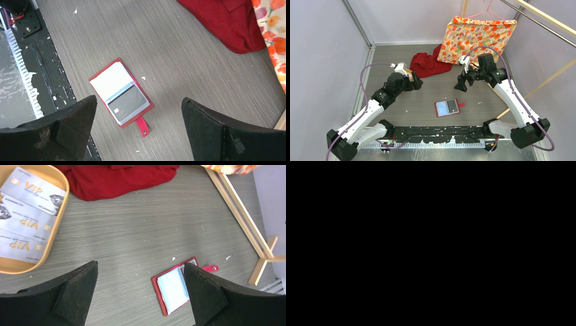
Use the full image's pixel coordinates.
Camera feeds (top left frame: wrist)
Tell me the distance from the viewpoint to the orange floral fabric seen at (273,30). Answer in a sentence. Its depth is about 26.3 cm.
Depth of the dark card seen at (127,102) from the viewer? Answer in a sentence. The camera is 36.2 cm from the dark card seen at (127,102).
Distance of the dark card seen at (127,102) relative to the orange floral fabric seen at (273,30)? Answer in a sentence. I'd say 32.6 cm.
Which has more distance from the camera: pixel (84,23) or pixel (217,26)? Answer in a sentence. Pixel (84,23), it's more distant.
What's the distance between pixel (217,26) and pixel (161,137)? Tell me briefly. Around 29.6 cm, point to point.
